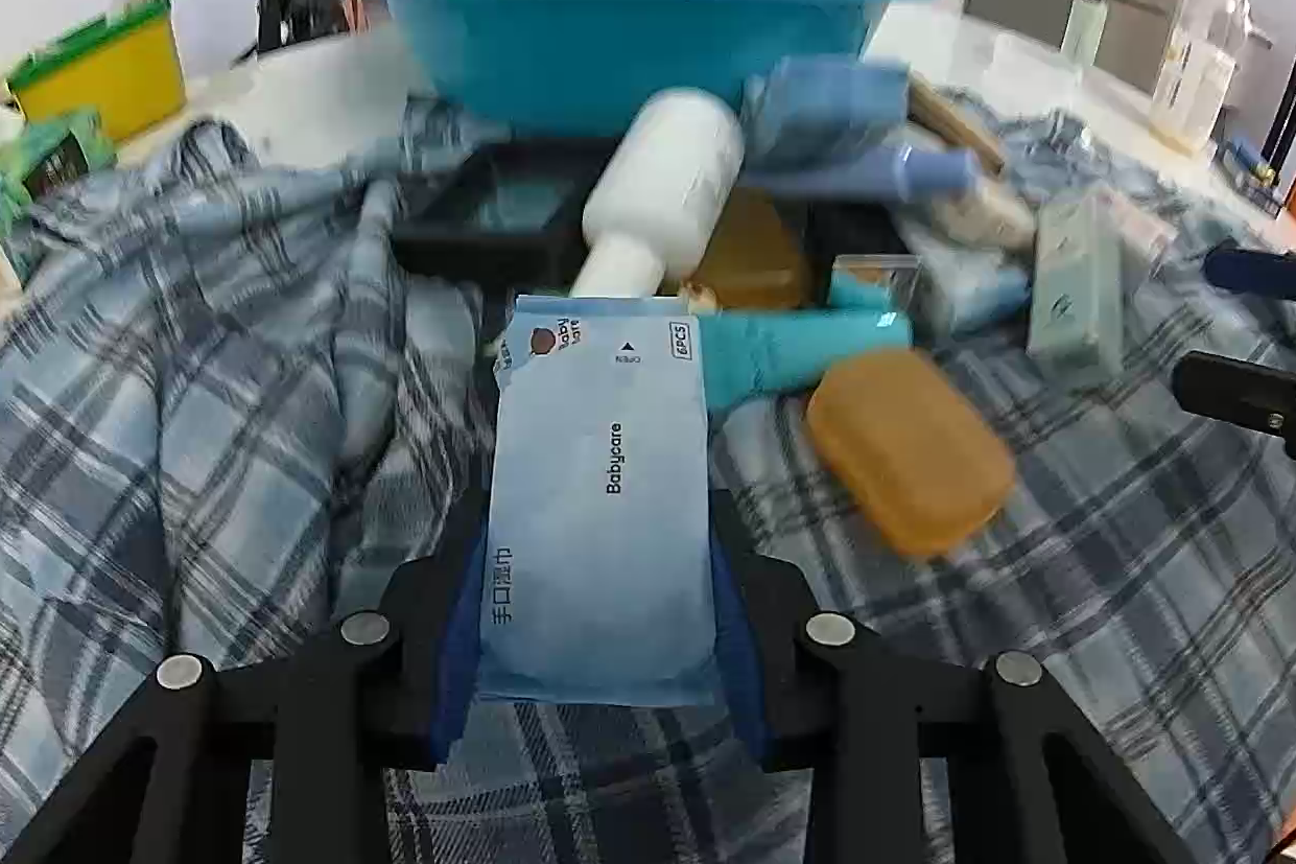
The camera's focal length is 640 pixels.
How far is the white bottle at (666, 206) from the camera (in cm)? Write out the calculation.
Real span ≈ 3.8 cm
Edges: (600, 177), (714, 227)
Apparent span = √((714 - 600)² + (227 - 177)²) = 124 px
Depth = focal length · real span / apparent span = 640 · 3.8 / 124 = 19.6 cm
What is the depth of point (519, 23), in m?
0.23
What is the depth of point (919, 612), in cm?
13.7
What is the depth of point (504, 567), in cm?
10.1
